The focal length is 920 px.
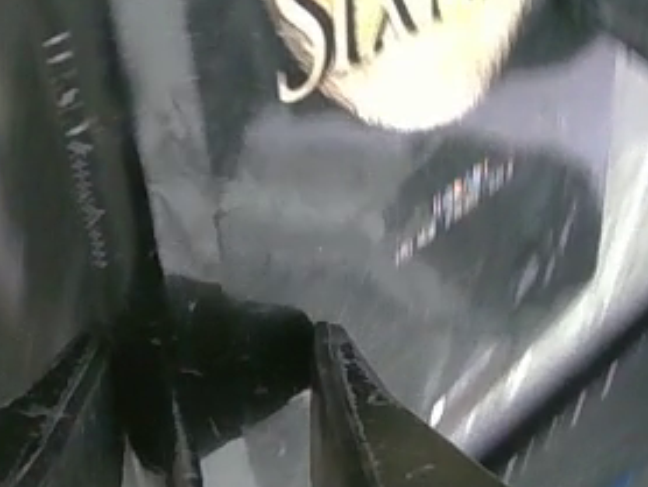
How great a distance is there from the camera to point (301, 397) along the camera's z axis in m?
0.16

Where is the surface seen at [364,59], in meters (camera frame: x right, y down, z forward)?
(0.006, -0.030, 0.149)

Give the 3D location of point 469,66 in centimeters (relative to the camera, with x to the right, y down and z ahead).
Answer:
(2.7, -3.3, 17.3)

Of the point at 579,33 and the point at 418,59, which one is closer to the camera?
the point at 418,59

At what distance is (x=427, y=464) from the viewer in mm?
89

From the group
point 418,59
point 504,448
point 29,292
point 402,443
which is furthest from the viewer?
point 504,448

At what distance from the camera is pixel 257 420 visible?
157 millimetres

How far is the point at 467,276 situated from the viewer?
0.658 feet

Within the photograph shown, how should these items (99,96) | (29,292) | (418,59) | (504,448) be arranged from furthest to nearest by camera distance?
(504,448) > (418,59) > (29,292) > (99,96)

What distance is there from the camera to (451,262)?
0.19 m

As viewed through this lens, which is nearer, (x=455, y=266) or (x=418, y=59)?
(x=418, y=59)

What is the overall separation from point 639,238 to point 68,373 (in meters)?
0.24

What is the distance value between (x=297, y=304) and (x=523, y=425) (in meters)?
0.16

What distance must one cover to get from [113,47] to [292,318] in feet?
0.19

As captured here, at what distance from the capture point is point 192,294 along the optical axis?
136 millimetres

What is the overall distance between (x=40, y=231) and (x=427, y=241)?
7.7 centimetres

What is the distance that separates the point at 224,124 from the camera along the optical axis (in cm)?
13.1

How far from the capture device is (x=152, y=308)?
0.13 m

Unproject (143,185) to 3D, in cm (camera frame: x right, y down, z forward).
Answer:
(-2.5, -0.8, 12.4)

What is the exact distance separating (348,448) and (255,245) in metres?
0.06

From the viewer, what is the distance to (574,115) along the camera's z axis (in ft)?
0.71

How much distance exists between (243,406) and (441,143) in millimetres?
62

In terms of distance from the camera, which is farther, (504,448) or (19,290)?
(504,448)
